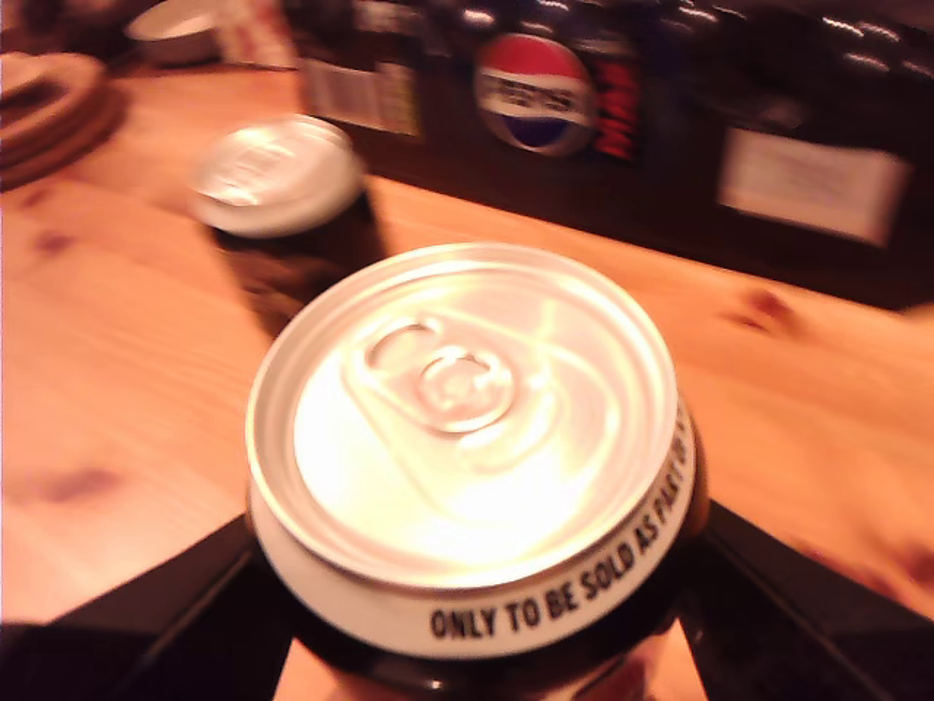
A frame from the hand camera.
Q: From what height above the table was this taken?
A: 22.9 cm
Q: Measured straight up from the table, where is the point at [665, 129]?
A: 6.7 cm
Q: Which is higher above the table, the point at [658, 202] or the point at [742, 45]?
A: the point at [742, 45]
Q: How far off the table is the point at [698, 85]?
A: 8.9 cm
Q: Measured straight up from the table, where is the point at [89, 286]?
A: 0.0 cm
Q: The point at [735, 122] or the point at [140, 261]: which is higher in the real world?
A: the point at [735, 122]
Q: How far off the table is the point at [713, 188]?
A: 4.3 cm
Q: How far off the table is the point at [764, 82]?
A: 9.3 cm
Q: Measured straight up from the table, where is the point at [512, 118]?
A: 6.0 cm
